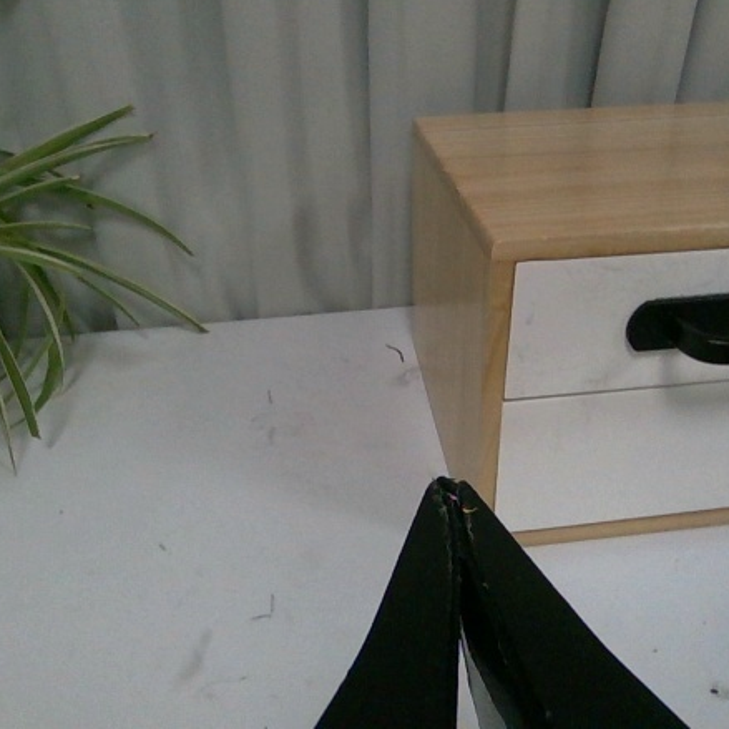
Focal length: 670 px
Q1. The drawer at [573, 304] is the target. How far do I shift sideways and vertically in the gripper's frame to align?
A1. 3.5in to the right, then 3.0in down

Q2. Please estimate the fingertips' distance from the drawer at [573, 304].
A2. 9.4in

